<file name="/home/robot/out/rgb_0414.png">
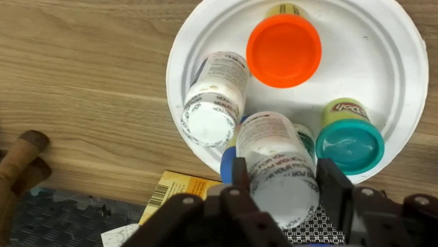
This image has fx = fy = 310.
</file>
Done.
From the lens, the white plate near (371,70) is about 25.5 cm away.
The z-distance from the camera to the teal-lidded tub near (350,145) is 23.8 cm.
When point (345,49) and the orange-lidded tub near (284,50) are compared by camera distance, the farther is point (345,49).
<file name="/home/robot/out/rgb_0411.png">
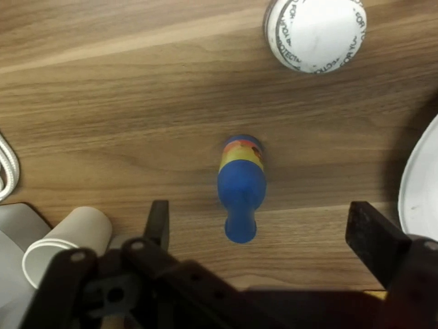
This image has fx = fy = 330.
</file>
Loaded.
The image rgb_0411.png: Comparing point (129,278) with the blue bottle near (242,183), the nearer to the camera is point (129,278).
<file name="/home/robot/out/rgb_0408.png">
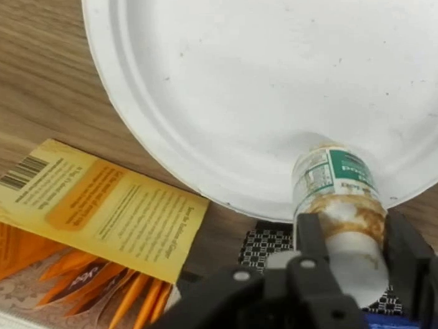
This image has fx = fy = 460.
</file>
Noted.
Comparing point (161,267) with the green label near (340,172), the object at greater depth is point (161,267).
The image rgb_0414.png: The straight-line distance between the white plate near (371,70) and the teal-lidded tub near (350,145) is 6.8 cm.
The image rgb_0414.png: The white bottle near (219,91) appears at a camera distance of 21.9 cm.
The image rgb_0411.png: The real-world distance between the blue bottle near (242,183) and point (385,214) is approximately 15.9 cm.
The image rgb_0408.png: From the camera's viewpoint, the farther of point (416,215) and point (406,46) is point (416,215).
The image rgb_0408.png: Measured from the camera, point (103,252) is 23.8 cm away.
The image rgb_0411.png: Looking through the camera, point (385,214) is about 29.5 cm away.
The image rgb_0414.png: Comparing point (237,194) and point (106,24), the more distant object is point (106,24).
